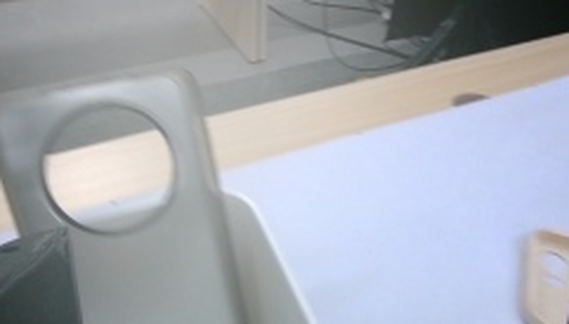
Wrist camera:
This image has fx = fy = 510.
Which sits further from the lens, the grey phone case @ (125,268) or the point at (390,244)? the point at (390,244)
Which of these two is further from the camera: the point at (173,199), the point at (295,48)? the point at (295,48)
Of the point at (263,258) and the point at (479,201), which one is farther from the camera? the point at (479,201)
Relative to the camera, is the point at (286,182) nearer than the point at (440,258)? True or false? false
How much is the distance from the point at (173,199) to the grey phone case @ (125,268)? 34 millimeters
